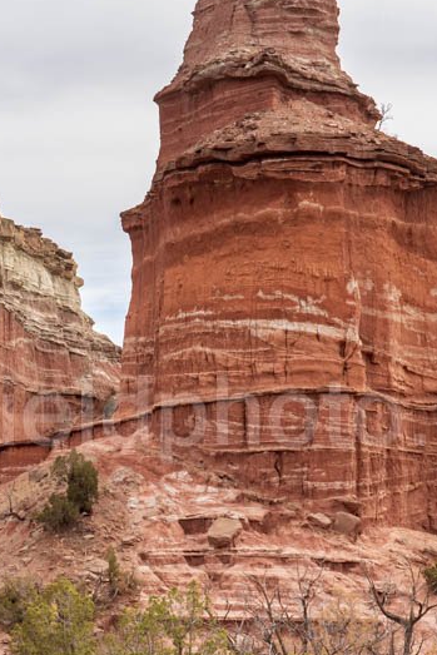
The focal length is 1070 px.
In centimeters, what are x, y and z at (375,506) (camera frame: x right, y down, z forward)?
(370, 426, 2547)

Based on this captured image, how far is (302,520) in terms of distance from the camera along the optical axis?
24.2 meters

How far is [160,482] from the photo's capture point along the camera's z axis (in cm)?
2529

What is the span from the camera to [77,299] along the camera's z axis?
60682 mm

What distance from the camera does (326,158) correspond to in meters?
27.3

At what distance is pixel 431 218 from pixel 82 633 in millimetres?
22317

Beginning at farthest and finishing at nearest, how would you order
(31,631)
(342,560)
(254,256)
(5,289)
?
1. (5,289)
2. (254,256)
3. (342,560)
4. (31,631)

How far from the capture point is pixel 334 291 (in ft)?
87.7

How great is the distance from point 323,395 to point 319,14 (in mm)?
12845

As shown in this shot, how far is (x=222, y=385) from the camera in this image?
86.5ft

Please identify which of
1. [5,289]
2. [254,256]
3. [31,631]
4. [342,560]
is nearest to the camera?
[31,631]

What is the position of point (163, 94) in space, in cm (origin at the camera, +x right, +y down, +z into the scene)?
(-170, -700, 3282)

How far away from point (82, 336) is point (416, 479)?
34153 millimetres

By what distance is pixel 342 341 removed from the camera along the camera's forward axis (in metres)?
26.3

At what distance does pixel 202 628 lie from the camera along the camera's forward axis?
9995 millimetres

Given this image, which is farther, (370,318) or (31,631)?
(370,318)

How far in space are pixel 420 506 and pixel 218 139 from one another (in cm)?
1077

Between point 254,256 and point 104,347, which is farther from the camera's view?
point 104,347

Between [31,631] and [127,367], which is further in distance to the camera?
[127,367]

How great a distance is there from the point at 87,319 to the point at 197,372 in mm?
34663

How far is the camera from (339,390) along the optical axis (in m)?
25.6

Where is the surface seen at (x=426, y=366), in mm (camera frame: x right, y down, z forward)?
(5379, 1040, 28361)

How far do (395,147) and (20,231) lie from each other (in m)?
31.1
